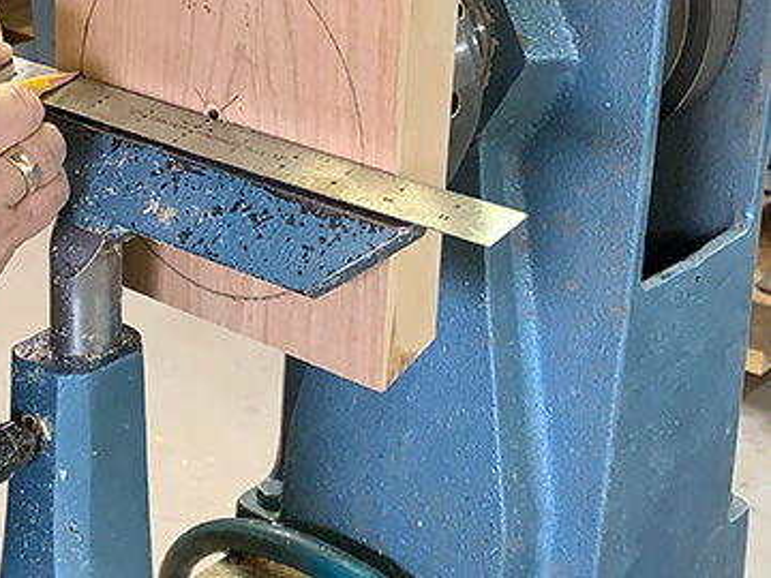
> 19 mm wide hole, the pencil near [46, 82] pass or not
yes
> Straight-line distance, the pencil near [46, 82] to the light maple wood block near [270, 67]?
119 mm
